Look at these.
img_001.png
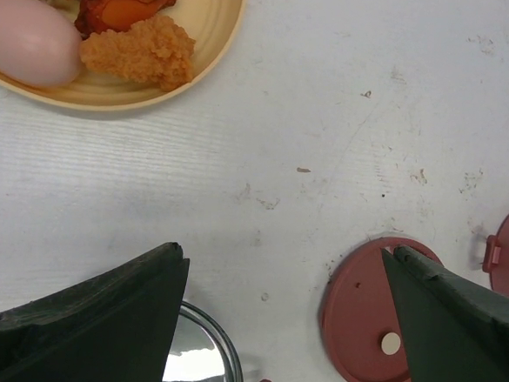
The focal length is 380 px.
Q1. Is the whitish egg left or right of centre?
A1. left

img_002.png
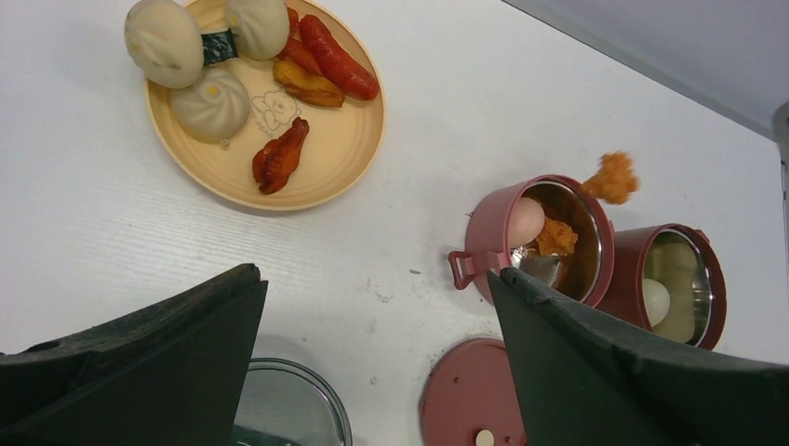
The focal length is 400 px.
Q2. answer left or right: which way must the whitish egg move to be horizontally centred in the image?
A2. left

